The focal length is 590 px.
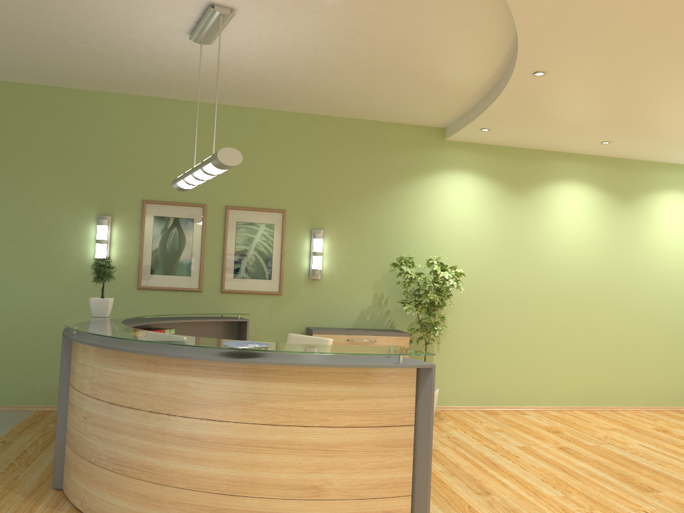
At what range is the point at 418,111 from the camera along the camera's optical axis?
6.77m

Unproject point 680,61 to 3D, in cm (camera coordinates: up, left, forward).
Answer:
(152, -263, 460)

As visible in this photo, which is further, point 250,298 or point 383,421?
point 250,298

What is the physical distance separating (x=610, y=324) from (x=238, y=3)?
20.3 ft

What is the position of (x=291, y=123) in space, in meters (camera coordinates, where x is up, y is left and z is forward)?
(1.57, 0.60, 7.00)

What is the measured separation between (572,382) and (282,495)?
220 inches

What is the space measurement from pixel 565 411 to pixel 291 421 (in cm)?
548

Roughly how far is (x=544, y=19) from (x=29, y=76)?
511 centimetres

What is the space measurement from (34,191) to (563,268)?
639cm

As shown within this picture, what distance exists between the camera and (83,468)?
3.70 m

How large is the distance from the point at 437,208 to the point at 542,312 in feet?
6.36

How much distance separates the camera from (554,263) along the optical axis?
7671mm

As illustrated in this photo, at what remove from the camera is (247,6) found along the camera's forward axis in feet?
14.3

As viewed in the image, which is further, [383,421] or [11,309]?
[11,309]

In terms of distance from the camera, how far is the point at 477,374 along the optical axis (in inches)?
291

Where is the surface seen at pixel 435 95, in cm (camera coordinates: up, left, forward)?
(168, -97, 618)

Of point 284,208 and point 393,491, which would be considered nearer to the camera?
point 393,491

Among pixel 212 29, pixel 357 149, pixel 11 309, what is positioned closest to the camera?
pixel 212 29

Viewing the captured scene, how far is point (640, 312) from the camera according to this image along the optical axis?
792cm

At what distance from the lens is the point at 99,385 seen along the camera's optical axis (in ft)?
11.9

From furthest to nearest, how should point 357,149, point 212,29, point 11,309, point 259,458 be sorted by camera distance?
1. point 357,149
2. point 11,309
3. point 212,29
4. point 259,458

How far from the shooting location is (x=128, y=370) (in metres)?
3.46

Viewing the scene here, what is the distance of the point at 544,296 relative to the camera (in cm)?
762
